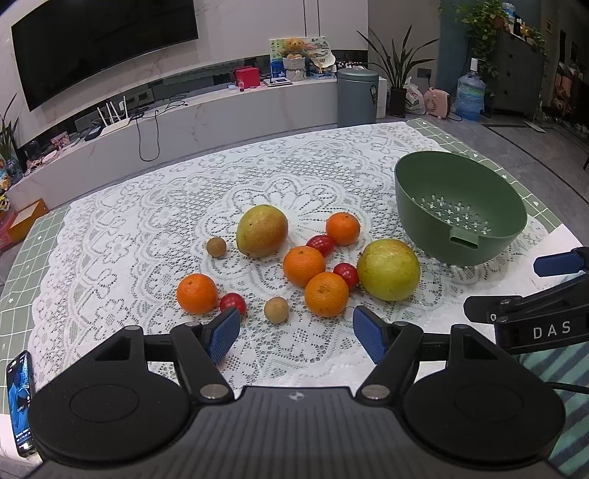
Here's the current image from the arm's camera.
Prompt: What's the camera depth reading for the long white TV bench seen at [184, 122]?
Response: about 138.6cm

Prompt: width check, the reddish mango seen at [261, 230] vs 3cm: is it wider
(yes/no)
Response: yes

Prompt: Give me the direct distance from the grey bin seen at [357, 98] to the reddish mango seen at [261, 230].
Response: about 144.3cm

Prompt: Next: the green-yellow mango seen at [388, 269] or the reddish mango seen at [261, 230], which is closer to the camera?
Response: the green-yellow mango

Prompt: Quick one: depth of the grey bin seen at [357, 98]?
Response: about 141.3cm

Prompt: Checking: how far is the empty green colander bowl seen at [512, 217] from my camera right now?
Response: about 29.7cm

